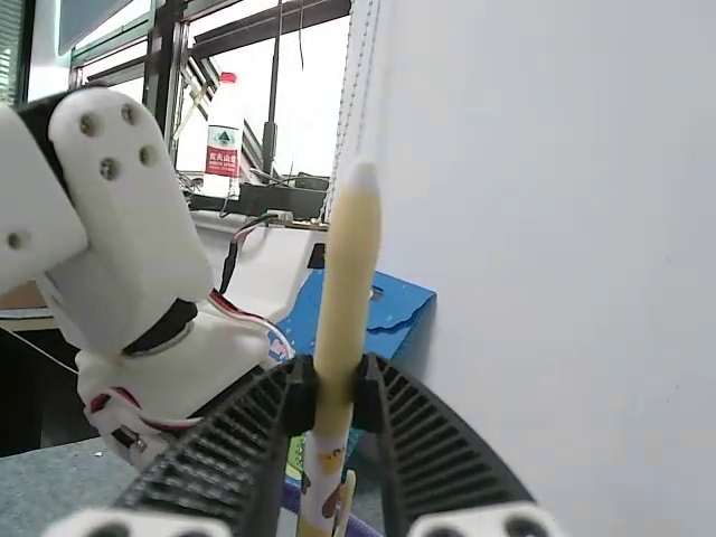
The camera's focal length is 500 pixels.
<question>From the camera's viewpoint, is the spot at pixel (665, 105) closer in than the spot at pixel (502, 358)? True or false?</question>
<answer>True.</answer>
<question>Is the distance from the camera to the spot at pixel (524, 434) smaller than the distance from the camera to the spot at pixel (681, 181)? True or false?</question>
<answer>False.</answer>
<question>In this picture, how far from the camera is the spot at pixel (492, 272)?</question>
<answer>505 millimetres.</answer>
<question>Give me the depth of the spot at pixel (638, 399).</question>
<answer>413 millimetres.</answer>
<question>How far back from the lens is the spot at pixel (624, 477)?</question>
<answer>419 millimetres.</answer>
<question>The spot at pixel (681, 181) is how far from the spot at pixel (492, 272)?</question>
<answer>177 millimetres.</answer>
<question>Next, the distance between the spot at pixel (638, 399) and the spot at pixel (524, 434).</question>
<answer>110 millimetres.</answer>
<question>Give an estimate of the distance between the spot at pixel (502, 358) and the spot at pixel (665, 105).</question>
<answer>259 millimetres.</answer>
